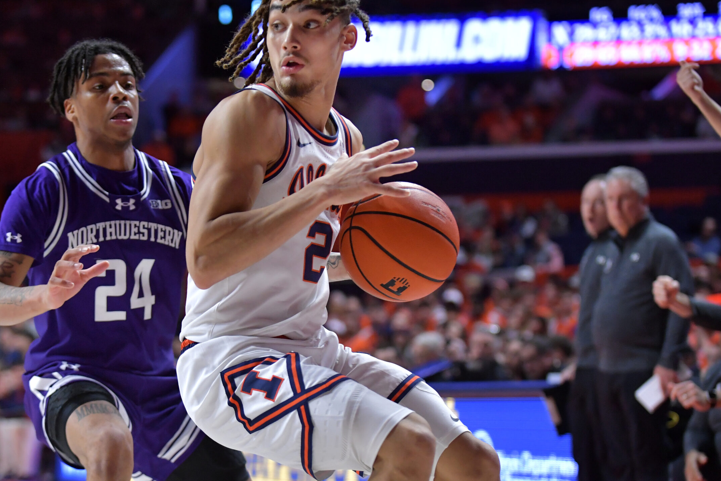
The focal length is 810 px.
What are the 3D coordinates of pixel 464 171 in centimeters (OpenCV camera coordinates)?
(204, -136, 1601)

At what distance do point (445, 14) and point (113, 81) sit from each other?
13890mm

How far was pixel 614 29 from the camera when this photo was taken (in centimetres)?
1537

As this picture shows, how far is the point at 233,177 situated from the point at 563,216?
42.5 ft

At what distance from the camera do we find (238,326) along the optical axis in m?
2.46

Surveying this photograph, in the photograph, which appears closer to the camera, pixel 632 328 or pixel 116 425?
pixel 116 425

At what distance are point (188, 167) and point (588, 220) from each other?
11.9 m

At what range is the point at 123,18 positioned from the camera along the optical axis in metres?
18.9

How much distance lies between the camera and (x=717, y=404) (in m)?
4.24

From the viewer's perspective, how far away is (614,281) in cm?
496

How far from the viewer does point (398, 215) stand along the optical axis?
2.68 meters

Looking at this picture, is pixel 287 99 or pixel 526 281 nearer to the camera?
pixel 287 99

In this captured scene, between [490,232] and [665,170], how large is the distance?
472 centimetres

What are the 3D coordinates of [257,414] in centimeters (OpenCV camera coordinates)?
(-29, 48, 224)

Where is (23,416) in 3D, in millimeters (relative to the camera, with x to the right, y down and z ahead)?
(-3626, 1887, 8613)

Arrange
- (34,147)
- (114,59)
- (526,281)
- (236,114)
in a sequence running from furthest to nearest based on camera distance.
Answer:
(34,147) → (526,281) → (114,59) → (236,114)

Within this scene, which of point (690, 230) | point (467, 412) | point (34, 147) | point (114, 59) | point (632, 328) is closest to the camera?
point (114, 59)

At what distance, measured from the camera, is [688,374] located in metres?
5.04

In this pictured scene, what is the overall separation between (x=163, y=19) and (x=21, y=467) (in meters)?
12.7

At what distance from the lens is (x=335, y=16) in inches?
103

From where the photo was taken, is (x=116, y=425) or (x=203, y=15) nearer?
(x=116, y=425)

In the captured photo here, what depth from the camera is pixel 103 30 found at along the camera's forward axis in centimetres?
1842

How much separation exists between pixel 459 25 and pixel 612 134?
3726 millimetres
